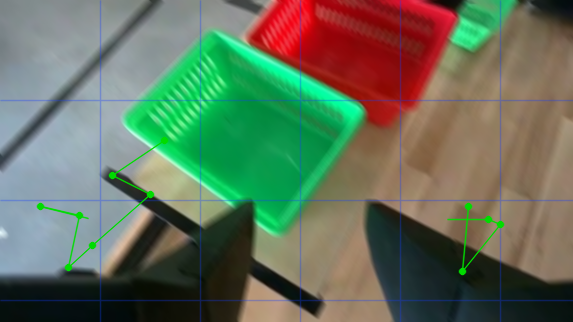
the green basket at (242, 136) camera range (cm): 29.4
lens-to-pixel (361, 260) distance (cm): 38.4
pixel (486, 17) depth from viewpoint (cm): 50.4
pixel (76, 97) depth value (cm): 162.0
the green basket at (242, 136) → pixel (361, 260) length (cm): 21.8
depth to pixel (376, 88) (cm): 31.1
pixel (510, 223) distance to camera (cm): 38.9
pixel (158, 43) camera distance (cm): 171.9
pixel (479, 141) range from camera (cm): 43.6
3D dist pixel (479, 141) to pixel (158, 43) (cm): 173.2
